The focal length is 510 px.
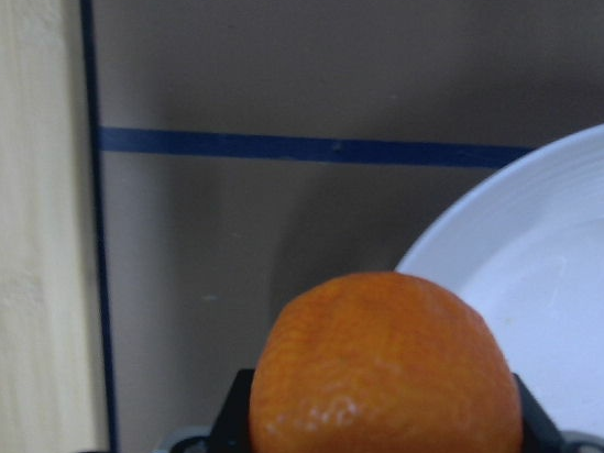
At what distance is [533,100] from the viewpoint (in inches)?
7.83

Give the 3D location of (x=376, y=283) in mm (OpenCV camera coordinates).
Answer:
(21, 16, 141)

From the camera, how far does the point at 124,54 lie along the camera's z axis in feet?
0.632

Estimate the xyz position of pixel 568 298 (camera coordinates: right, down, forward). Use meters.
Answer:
(0.116, 0.031, 0.218)

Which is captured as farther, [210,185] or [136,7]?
[210,185]

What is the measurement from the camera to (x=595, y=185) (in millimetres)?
189

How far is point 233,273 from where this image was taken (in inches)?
8.81

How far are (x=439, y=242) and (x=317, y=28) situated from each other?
0.095 metres

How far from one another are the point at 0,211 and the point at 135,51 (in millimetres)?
88

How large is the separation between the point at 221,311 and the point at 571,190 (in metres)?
0.153

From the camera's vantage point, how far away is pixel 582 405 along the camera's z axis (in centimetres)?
23.0

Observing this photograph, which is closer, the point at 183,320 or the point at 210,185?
the point at 210,185

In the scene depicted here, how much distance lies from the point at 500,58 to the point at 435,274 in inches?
3.49

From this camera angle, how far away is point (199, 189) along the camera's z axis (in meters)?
0.211

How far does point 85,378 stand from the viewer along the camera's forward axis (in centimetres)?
24.3

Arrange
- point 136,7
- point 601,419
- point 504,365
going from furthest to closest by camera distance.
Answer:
point 601,419 > point 136,7 > point 504,365

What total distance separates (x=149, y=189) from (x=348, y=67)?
9.4 centimetres

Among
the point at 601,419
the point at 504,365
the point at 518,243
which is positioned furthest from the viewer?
the point at 601,419

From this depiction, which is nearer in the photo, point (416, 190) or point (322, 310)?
point (322, 310)

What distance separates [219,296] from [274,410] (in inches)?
4.05

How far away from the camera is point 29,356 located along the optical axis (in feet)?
0.783

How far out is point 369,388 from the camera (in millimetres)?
124

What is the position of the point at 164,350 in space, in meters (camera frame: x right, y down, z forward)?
(-0.064, 0.058, 0.239)
